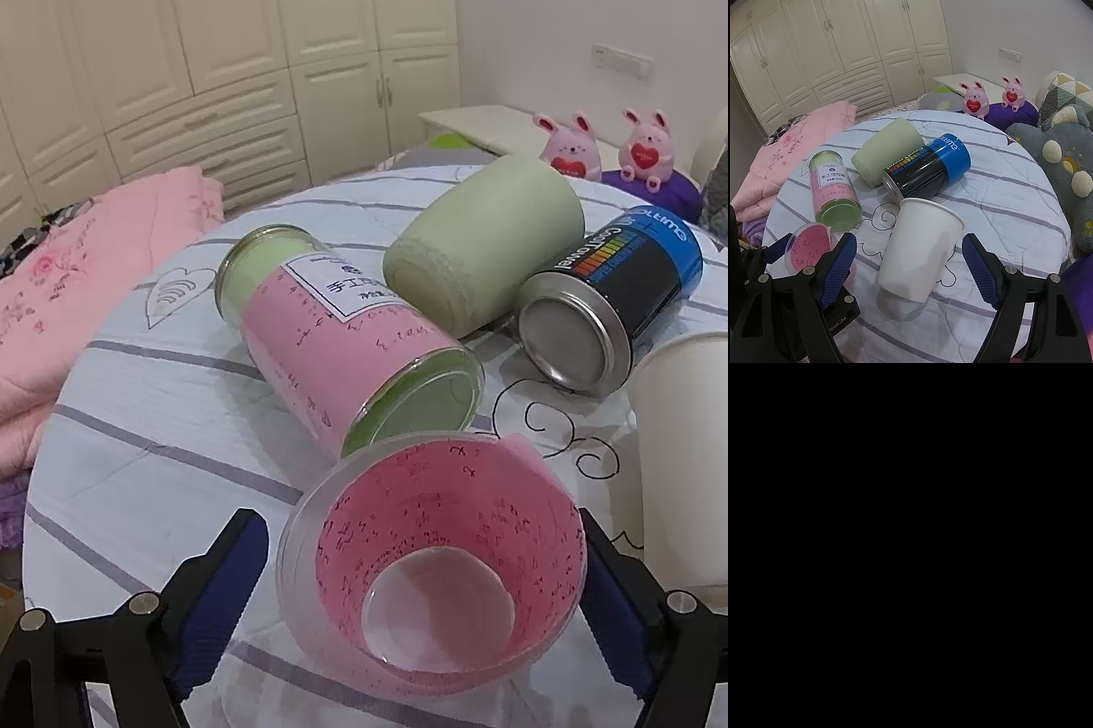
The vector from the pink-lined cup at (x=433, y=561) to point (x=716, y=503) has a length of 0.101 m.
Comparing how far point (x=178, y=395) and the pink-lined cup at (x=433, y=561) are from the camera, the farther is point (x=178, y=395).
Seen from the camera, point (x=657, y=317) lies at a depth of 0.161 m.
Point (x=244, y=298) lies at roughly 0.191 m from the camera.
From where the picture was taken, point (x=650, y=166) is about 0.633 m away.
